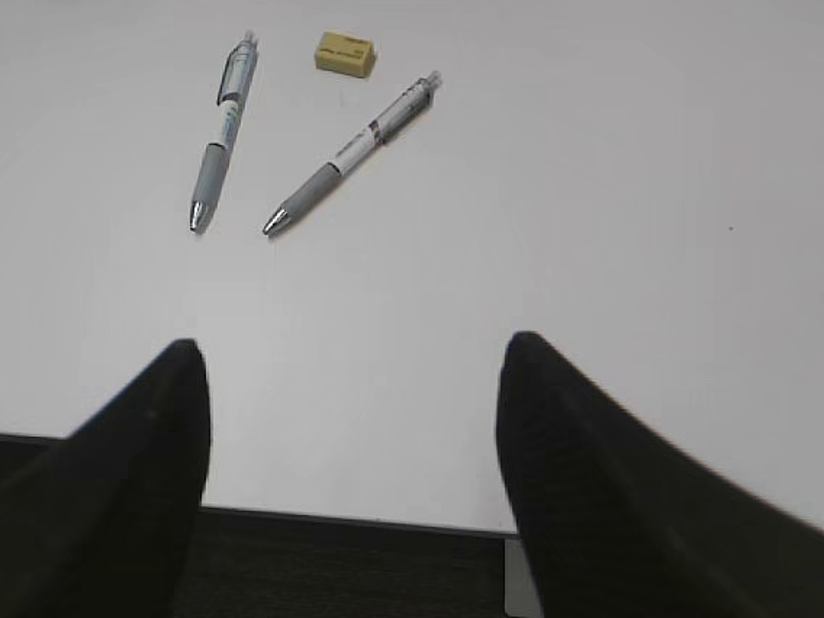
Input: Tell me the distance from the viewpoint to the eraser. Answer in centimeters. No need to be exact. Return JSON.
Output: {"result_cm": 43}
